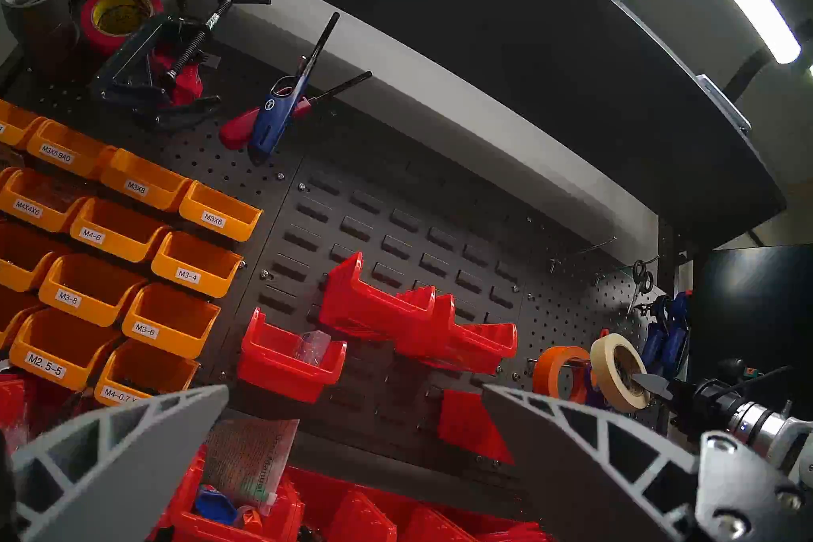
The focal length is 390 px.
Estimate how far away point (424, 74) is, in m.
0.87
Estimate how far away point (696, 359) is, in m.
0.64
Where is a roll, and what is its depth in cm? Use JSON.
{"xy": [614, 357], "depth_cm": 52.9}
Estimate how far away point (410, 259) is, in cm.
63.4
